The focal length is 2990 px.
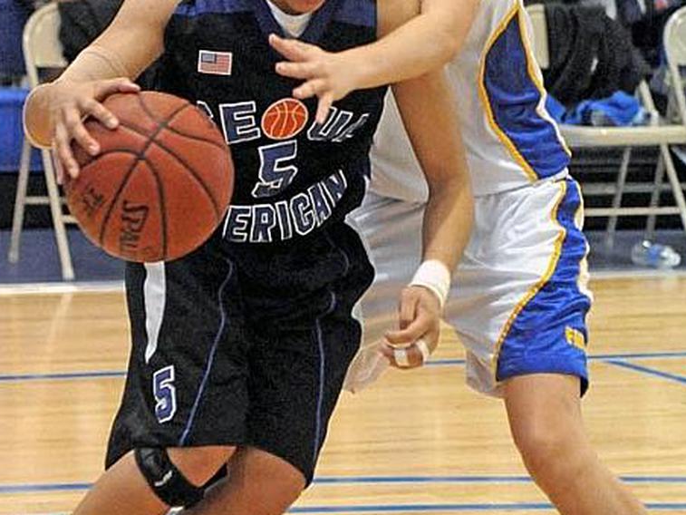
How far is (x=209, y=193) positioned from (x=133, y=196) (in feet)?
0.44

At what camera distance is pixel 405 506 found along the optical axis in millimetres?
6552

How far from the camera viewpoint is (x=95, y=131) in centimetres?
420

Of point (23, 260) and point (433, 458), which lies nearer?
point (433, 458)

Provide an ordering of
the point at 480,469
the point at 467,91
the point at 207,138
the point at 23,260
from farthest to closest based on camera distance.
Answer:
the point at 23,260 > the point at 480,469 > the point at 467,91 > the point at 207,138

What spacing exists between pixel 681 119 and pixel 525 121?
8.11m

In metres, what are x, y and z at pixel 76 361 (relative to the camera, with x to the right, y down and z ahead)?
(-0.85, 0.33, 9.56)

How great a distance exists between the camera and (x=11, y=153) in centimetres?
1352

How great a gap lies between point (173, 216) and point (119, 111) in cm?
17

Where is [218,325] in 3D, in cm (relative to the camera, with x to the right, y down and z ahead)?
(-20, 11, 483)

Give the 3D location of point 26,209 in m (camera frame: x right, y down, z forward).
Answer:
(-1.57, -0.24, 14.84)

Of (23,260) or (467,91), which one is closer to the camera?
(467,91)

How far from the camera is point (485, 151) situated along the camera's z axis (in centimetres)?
553

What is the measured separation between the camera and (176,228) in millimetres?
4271

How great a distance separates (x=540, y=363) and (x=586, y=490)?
27cm

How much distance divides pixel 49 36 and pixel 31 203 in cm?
160

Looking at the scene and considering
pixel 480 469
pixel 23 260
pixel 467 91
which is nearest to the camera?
pixel 467 91

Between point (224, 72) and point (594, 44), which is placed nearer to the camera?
point (224, 72)

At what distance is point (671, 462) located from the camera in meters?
7.26

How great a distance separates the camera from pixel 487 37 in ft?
17.8

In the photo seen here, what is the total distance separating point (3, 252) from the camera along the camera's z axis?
13676mm

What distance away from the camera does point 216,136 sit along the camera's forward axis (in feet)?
14.3

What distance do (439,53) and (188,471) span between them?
781 millimetres
